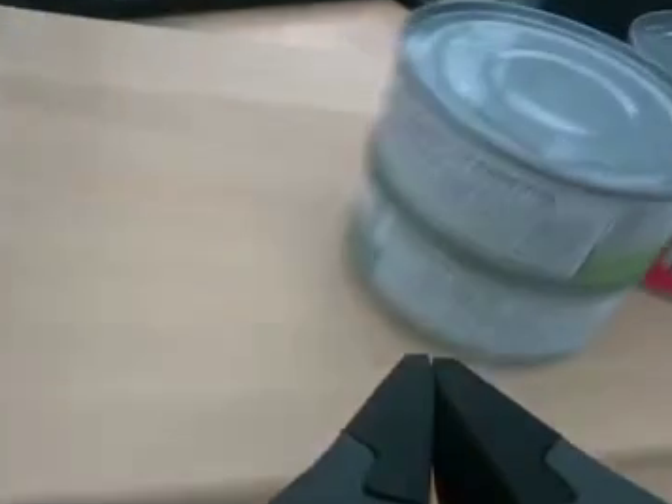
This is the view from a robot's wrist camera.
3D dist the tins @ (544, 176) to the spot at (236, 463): 9.0 centimetres
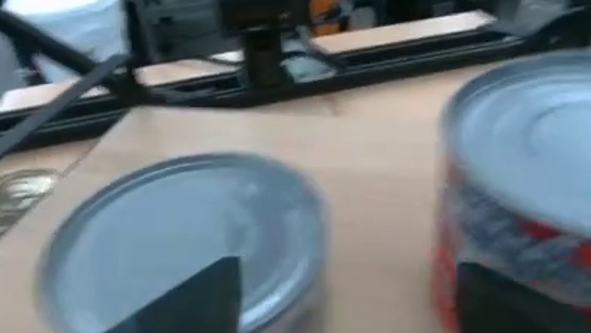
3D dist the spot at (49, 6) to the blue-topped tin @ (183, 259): 211.9 centimetres
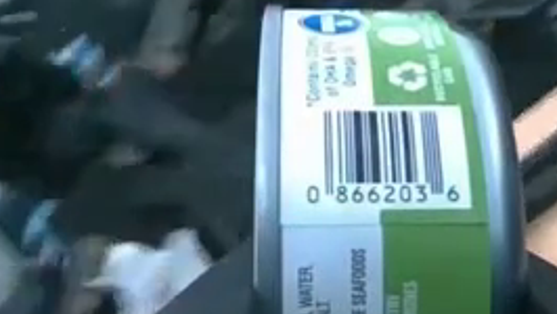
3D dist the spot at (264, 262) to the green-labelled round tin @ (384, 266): 1.4 centimetres
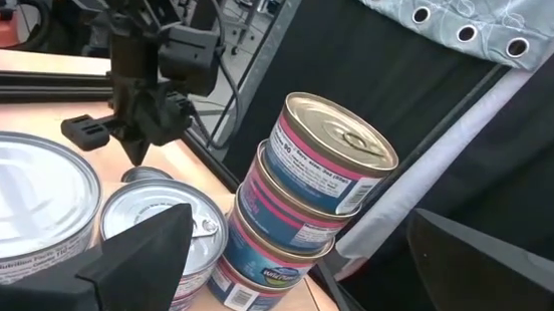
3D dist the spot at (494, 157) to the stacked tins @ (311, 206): 112.0 centimetres
